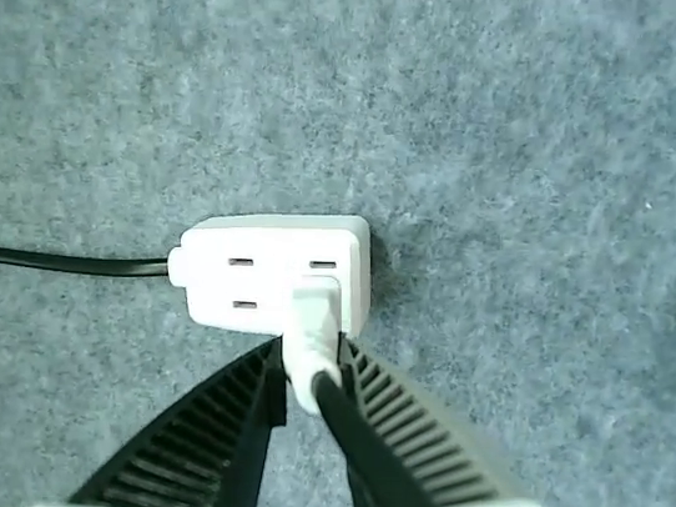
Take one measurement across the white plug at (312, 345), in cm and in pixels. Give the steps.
Actual span: about 1.3 cm
Edge pixels: (282, 345), (338, 345)
Apparent span = 338 - 282 = 56 px
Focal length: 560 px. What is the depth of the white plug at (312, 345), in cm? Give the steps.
Depth = focal length * actual span / apparent span = 560 * 1.3 / 56 = 13.0 cm
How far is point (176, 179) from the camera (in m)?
0.162
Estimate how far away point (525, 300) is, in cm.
15.6
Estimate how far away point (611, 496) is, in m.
0.171
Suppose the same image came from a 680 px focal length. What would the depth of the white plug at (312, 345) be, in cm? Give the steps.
Depth = focal length * actual span / apparent span = 680 * 1.3 / 56 = 15.8 cm
